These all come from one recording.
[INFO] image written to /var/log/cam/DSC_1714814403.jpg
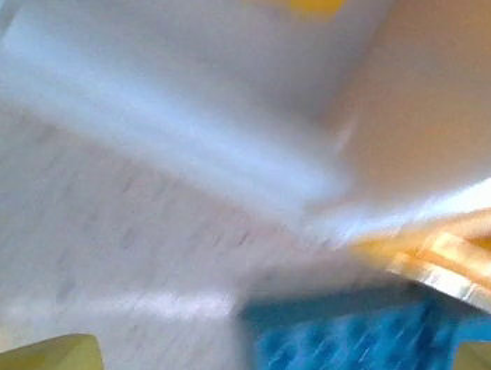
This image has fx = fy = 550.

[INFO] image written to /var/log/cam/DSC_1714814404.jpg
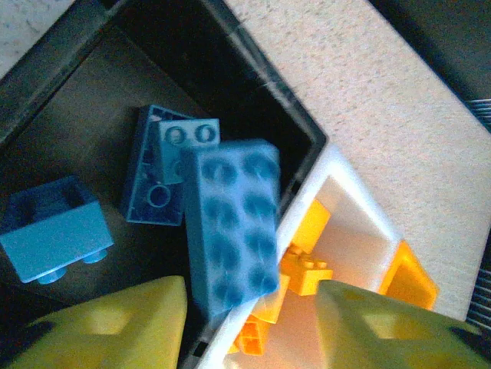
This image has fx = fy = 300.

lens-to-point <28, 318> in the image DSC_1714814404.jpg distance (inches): 5.6
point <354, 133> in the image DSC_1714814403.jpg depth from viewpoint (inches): 6.4
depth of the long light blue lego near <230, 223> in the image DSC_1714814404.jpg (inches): 4.3
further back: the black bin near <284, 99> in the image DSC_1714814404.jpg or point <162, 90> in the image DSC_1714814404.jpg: point <162, 90> in the image DSC_1714814404.jpg
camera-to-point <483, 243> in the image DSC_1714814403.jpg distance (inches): 6.8
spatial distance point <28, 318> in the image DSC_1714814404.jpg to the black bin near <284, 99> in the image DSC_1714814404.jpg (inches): 6.3
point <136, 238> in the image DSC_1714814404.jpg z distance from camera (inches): 7.3
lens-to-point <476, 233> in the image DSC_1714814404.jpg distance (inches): 23.0
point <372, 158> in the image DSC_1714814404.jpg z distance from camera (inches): 13.0
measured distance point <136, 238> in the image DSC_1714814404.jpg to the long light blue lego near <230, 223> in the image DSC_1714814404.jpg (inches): 4.0
